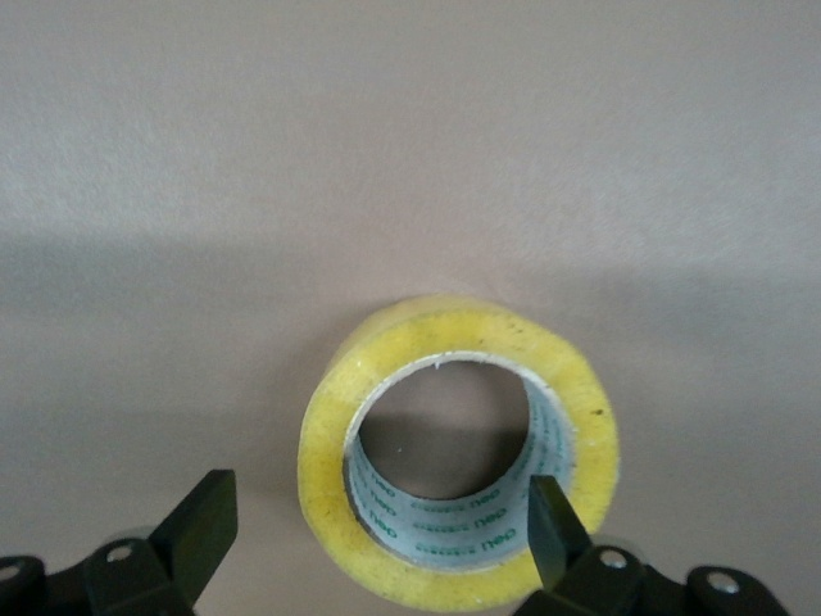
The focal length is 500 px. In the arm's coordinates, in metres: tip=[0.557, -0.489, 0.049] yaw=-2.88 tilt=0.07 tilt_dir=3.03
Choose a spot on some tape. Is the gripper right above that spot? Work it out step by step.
Tape: pixel (458, 449)
Spot straight below the gripper: (383, 447)
Error right in the image ≈ 0.032 m
Error up in the image ≈ -0.003 m
Image right, in the arm's axes = (cos(yaw), sin(yaw)) = (cos(-2.88), sin(-2.88)) = (-0.966, -0.259)
Image up, in the arm's axes = (-sin(yaw), cos(yaw)) = (0.259, -0.966)
Move = error right × image right + error up × image up = 0.032 × (-0.966, -0.259) + (-0.003) × (0.259, -0.966) = (-0.032, -0.005) m
New position = tip + move = (0.557, -0.489) + (-0.032, -0.005) = (0.525, -0.494) m
Length of the move = √((-0.032)² + (-0.005)²) = 0.032 m
Lined up (within 0.02 m)? 0.032 ≥ 0.02, so no
